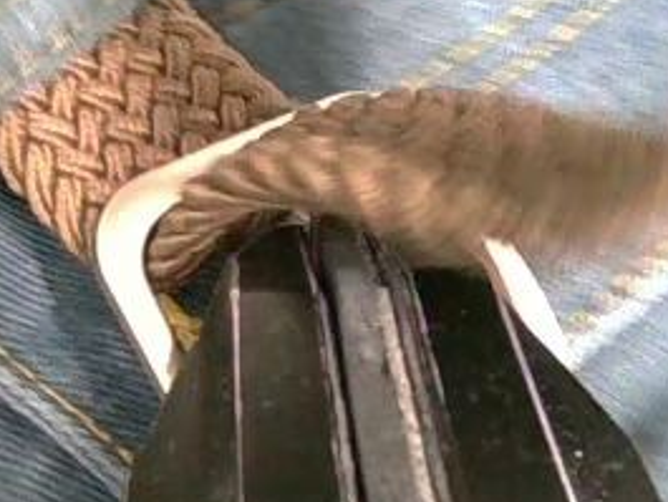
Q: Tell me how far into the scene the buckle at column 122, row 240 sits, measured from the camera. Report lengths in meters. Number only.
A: 0.095
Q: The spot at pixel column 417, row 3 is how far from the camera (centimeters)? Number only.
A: 14.1
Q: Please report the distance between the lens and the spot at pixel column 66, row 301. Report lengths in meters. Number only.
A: 0.113
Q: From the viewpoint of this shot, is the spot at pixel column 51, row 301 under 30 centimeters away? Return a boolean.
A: true
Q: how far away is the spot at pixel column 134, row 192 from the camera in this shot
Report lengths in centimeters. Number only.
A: 9.6
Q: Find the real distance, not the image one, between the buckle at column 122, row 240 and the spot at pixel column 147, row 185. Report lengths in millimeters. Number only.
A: 6
